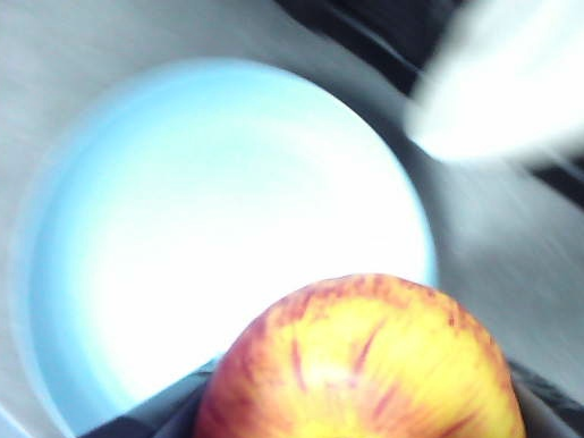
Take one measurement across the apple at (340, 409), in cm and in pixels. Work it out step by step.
Actual size: about 6.1 cm
Edge pixels: (199, 409), (518, 409)
Size in the image = 518 - 199 = 319 px
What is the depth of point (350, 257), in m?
0.247
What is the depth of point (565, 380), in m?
0.237
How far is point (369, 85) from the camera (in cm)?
25.9
